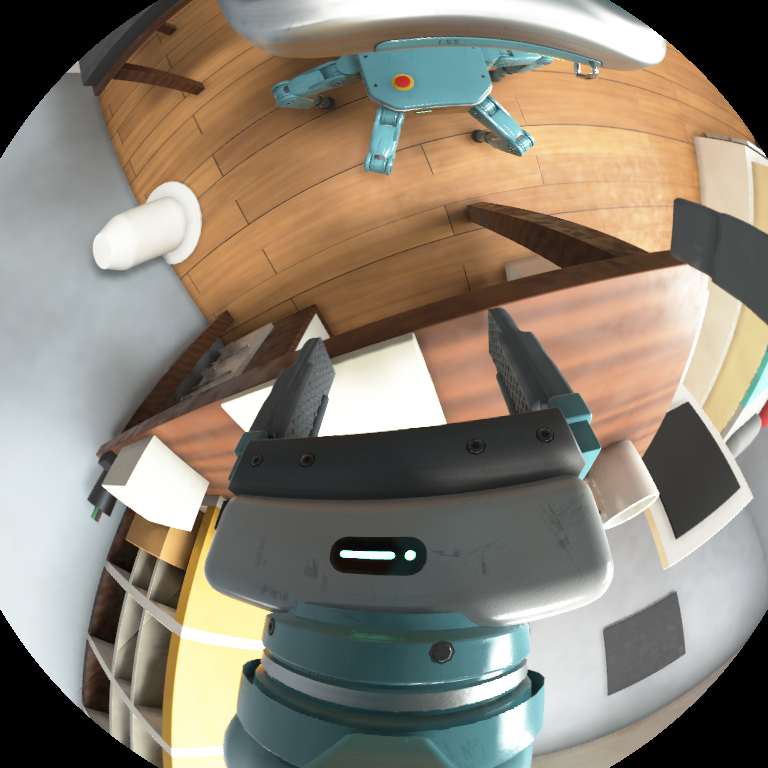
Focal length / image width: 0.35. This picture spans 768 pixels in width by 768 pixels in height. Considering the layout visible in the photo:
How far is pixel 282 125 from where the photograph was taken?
0.520 meters

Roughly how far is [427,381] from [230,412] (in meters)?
0.175

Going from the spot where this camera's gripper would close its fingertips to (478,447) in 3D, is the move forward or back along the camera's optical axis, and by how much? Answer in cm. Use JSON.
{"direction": "back", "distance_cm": 9.3}

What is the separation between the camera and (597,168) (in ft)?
1.679

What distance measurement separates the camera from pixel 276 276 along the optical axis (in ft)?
2.885

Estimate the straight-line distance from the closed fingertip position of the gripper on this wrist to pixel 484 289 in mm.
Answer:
81

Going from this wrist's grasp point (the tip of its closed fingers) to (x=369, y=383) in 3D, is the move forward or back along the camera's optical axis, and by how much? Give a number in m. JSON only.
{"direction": "forward", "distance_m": 0.037}

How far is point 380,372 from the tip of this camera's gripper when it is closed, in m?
0.037

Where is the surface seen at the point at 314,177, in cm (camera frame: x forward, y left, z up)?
(65.3, 22.0, 65.3)

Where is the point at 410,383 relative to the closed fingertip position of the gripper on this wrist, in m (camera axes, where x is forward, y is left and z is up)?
(0.036, -0.006, -0.023)

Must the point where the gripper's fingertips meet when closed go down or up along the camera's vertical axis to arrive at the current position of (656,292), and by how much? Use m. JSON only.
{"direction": "up", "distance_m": 0.051}

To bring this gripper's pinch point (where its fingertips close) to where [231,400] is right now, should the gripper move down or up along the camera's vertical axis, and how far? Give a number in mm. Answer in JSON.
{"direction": "down", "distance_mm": 38}

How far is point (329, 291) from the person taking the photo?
0.922m

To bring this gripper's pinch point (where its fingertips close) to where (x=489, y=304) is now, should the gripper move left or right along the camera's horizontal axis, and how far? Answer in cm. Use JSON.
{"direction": "right", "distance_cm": 5.6}

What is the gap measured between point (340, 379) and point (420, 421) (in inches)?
2.87

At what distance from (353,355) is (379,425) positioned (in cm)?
6.8

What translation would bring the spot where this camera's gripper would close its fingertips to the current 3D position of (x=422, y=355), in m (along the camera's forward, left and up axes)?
(0.032, -0.014, -0.004)

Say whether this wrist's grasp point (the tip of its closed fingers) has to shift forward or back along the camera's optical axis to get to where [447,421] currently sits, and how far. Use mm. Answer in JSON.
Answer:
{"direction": "forward", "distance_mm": 75}

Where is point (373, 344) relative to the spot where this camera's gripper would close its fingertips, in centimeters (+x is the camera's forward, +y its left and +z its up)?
(2.6, 2.0, 0.3)

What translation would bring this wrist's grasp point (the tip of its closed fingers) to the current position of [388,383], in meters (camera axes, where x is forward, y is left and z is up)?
(0.036, 0.009, -0.023)
